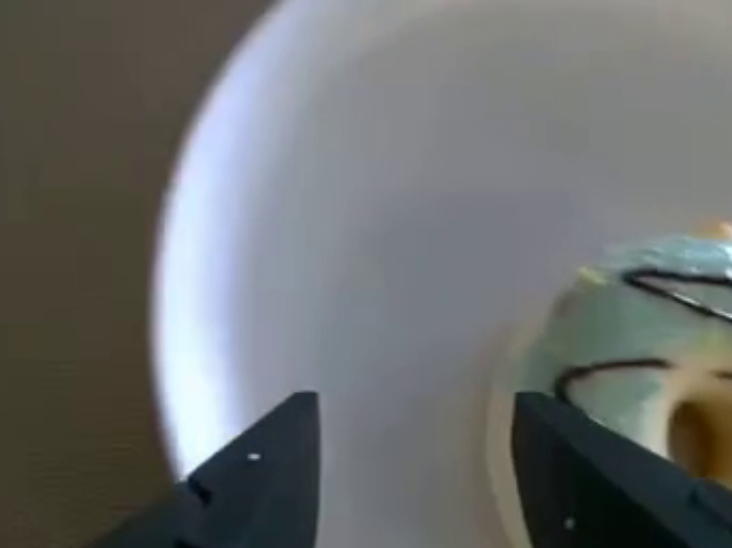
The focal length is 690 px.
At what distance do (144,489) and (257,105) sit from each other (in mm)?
82

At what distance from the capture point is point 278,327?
0.143 meters

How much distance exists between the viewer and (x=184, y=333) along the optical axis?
0.129 metres

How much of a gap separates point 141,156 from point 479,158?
0.076 m

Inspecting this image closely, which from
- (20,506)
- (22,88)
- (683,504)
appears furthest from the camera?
(22,88)

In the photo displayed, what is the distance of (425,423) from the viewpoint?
14.4 cm

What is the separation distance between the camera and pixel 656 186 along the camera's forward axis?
0.547 ft

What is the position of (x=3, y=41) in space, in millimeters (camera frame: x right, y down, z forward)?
(-79, -51, 151)

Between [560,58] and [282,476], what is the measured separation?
0.436ft

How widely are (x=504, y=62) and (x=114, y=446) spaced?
0.123 meters

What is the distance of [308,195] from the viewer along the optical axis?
152mm

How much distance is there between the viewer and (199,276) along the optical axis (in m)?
0.135

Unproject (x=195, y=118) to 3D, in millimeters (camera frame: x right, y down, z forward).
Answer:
(-38, -34, 154)

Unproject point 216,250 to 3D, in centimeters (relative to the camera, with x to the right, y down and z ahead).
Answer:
(-3.0, -0.5, 14.0)

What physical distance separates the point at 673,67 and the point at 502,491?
11.0 centimetres

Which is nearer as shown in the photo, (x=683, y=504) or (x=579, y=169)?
(x=683, y=504)

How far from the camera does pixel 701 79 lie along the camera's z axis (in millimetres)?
171

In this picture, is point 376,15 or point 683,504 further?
point 376,15

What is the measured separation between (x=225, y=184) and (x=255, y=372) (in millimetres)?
39

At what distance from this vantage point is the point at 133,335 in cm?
13.9

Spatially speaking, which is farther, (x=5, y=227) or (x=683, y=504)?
(x=5, y=227)

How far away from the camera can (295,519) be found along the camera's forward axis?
0.082 meters

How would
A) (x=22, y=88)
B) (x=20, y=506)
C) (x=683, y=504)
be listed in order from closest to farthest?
(x=683, y=504)
(x=20, y=506)
(x=22, y=88)
